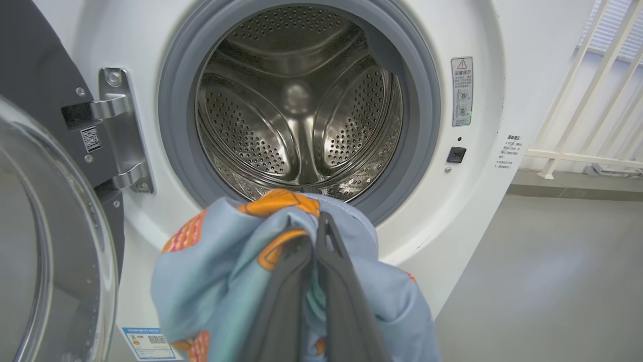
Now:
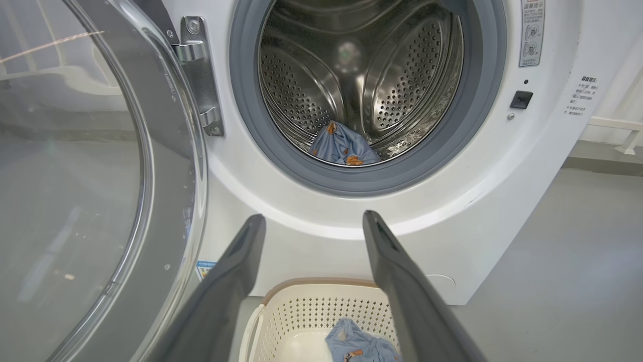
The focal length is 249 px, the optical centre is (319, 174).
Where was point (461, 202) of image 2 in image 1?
[408, 249]
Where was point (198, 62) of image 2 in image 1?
[120, 117]
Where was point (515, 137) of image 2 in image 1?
[453, 187]
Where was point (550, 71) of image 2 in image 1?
[480, 130]
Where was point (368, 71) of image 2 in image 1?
[317, 112]
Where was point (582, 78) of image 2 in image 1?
[508, 137]
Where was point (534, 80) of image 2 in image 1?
[467, 137]
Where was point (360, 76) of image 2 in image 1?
[310, 117]
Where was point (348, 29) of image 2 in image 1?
[296, 73]
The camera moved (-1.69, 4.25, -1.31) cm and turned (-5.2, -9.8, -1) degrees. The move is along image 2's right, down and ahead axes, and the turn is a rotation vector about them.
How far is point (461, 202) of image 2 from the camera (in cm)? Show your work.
Same point in image 1: (408, 249)
Lens distortion: small
With the camera's turn undone = (408, 249) rotated by (5.2, 9.8, 1) degrees = (456, 232)
Shift in y = 232 - 202 = 30 px
Pixels from centre = 232 - 174 = 58 px
Depth = (focal length * move down - pixels from centre * move ahead) / shift = (249 * 4.25 - 58 * (-1.31)) / 30 = (1058.25 - (-75.98)) / 30 = 1134.23 / 30 = 37.8 cm
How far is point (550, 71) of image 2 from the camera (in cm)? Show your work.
Same point in image 1: (480, 130)
Lens distortion: too large to triangulate
Depth: about 27.7 cm
